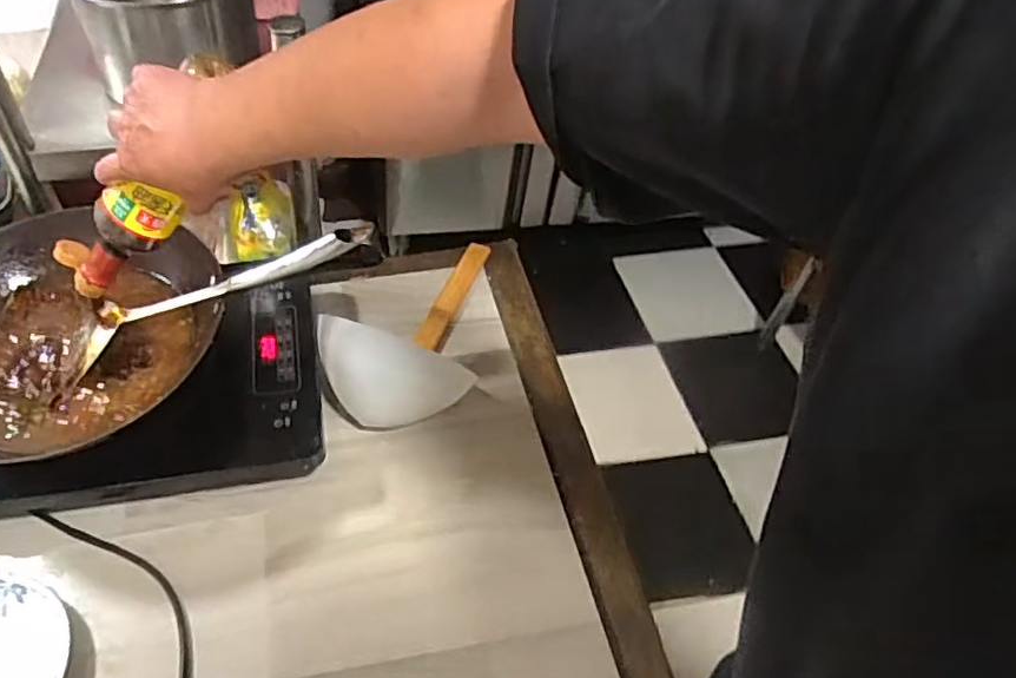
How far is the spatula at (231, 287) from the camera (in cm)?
67.1
